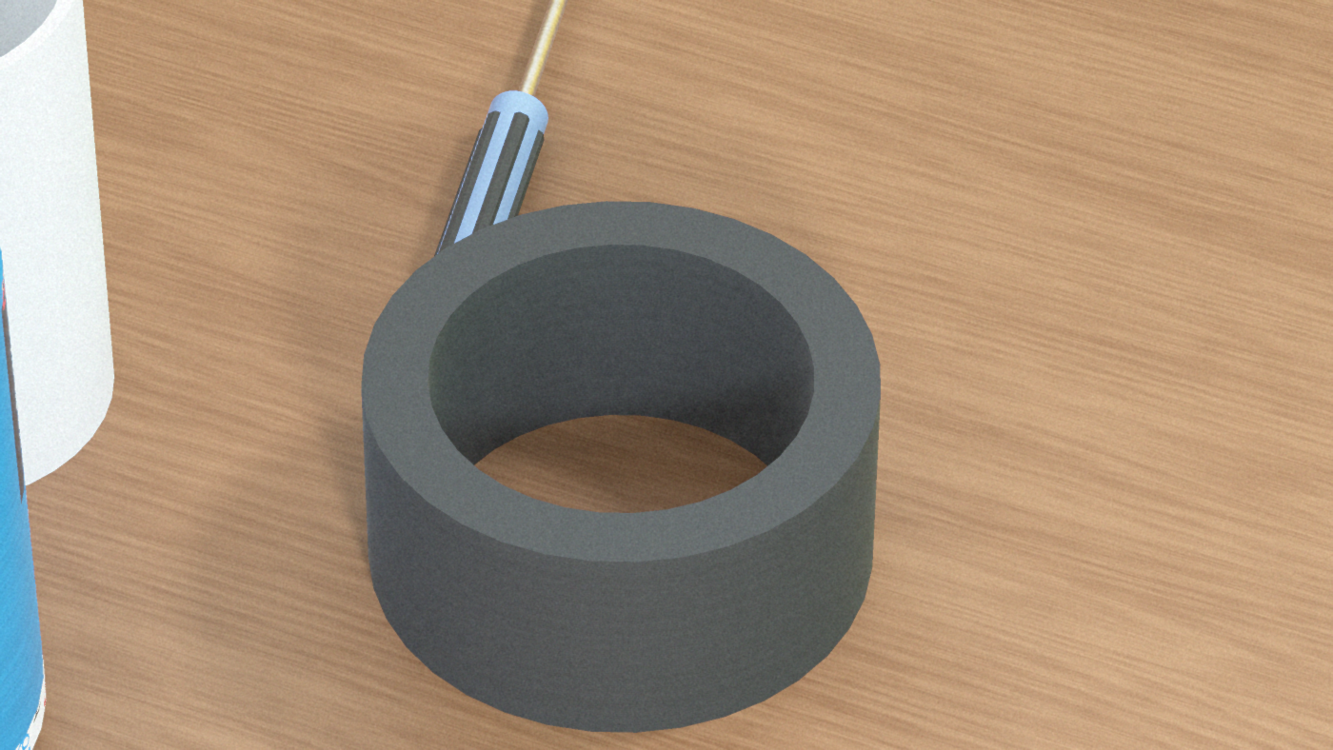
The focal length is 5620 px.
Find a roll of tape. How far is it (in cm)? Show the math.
Location: (606, 580)
Endpoints: (365, 466), (876, 466)
Span in the image = 876 - 365 = 511 px
True span ≈ 10.0 cm
Distance from the camera = focal length × true span / span in the image = 5620 × 10.0 / 511 = 110.0 cm
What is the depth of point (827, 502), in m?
1.08
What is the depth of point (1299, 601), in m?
1.13
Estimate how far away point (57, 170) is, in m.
1.10
